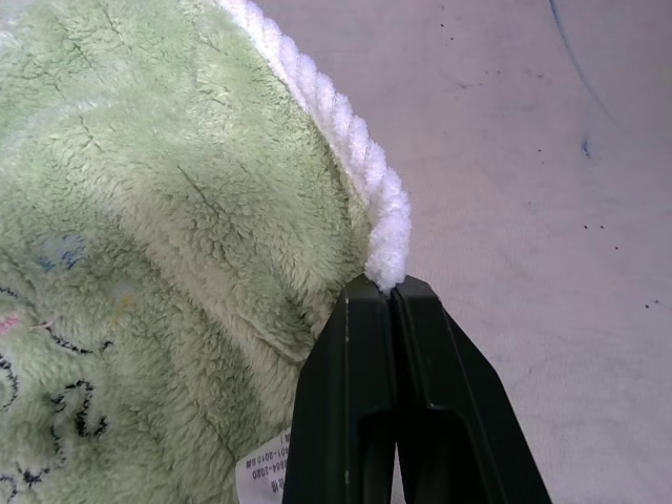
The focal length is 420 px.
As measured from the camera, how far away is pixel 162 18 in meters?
0.118

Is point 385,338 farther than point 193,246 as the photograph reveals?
No

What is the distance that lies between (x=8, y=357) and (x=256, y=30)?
4.10 inches

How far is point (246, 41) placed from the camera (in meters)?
0.115

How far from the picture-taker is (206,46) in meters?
0.115

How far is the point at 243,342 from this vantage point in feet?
0.313

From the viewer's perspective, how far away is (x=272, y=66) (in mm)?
113

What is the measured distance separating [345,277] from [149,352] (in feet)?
0.164

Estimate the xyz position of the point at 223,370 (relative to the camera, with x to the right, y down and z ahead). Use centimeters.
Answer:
(-2.6, 2.7, 9.5)

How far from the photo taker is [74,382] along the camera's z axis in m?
0.096

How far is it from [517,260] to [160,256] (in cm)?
11.8

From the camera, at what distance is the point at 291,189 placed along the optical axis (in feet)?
0.343

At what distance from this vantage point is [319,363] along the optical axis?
0.068 meters

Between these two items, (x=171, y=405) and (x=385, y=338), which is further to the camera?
(x=171, y=405)

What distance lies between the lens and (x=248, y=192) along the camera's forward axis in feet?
0.338

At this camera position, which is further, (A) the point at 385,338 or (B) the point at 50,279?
(B) the point at 50,279

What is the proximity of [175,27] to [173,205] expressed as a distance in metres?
0.056

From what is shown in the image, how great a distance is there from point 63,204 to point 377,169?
79 millimetres

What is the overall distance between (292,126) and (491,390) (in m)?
0.079

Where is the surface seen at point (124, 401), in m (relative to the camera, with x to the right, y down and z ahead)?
(-0.050, 0.035, 0.096)

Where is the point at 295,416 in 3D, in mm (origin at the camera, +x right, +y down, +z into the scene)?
(-6, 25, 63)
